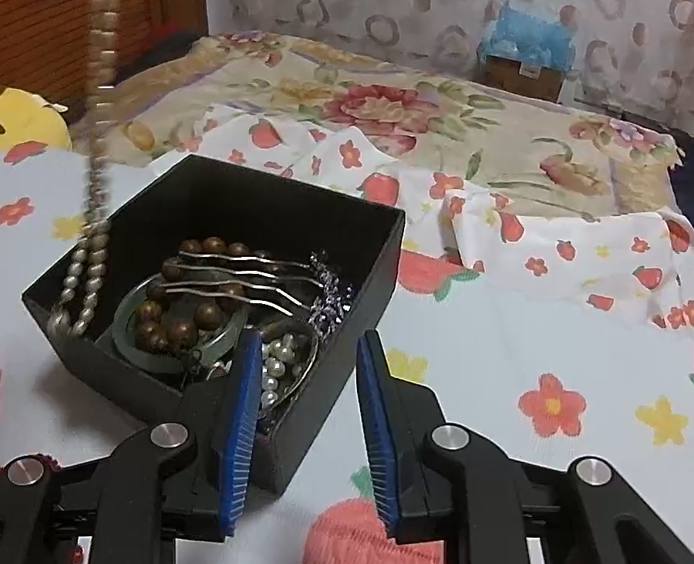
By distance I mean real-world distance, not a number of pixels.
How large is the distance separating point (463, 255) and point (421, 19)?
156.6cm

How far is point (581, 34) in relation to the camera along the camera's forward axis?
1.547 meters

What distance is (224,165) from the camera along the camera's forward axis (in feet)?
0.794

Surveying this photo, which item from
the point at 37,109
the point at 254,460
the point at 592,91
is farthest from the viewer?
the point at 592,91

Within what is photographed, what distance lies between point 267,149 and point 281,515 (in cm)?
78.9

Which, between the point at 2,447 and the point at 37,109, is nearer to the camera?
the point at 2,447

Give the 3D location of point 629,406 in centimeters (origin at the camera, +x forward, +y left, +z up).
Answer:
(20.7, -14.5, -6.7)

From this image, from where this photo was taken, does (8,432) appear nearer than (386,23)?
Yes

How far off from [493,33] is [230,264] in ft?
6.110

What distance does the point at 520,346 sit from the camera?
0.236 meters

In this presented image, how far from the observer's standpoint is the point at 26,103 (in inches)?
22.72

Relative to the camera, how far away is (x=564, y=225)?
71.3cm

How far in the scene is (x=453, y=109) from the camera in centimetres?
107.4

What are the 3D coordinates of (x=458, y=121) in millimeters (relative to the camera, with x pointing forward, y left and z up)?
(1034, -263, 364)

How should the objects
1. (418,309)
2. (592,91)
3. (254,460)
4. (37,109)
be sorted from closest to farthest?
(254,460) < (418,309) < (37,109) < (592,91)

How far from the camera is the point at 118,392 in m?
0.181

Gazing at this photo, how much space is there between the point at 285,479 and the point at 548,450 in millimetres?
116

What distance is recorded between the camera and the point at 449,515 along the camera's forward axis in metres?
0.072

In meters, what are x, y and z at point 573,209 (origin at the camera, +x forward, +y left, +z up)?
(0.814, -0.427, 0.125)

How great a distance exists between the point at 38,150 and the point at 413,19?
180.9 cm

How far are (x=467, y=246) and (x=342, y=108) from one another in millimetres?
589

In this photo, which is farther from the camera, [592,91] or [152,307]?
[592,91]

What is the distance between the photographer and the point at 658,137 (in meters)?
1.038
